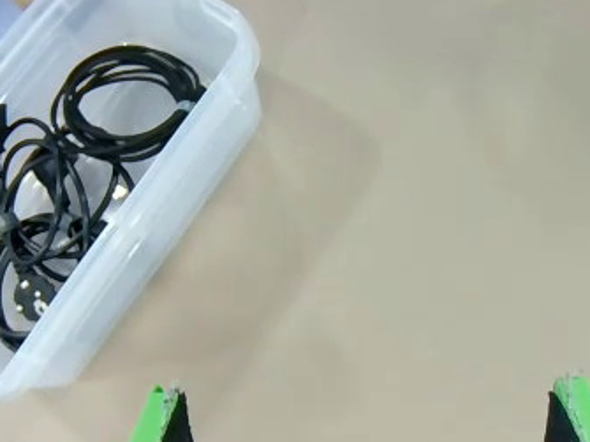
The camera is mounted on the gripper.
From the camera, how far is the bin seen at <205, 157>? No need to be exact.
about 467 millimeters
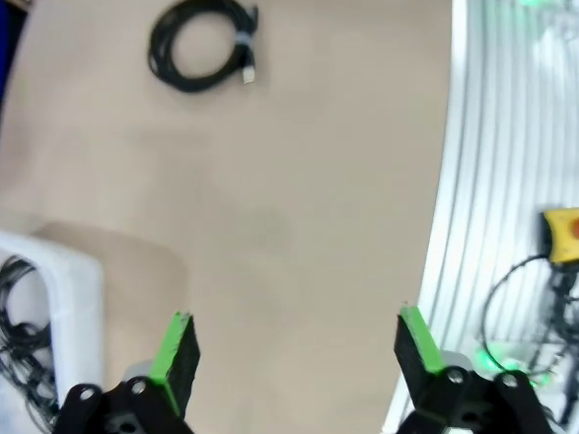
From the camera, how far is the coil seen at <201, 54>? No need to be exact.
about 368 millimeters
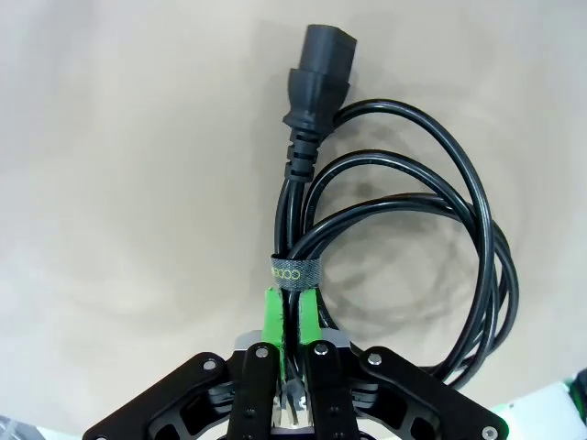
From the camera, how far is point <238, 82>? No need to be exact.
about 140 millimeters
